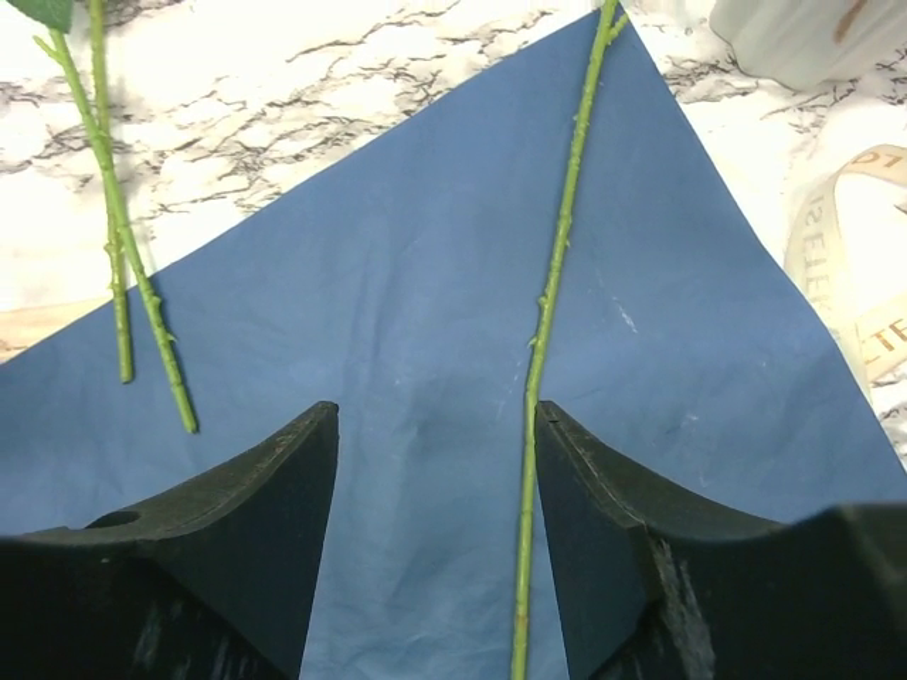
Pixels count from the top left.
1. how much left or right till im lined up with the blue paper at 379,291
left by 0.028 meters
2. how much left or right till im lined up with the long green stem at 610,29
right by 0.075 meters
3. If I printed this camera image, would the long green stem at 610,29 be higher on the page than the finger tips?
yes
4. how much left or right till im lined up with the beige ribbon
right by 0.185 meters
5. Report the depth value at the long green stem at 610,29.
0.243 meters
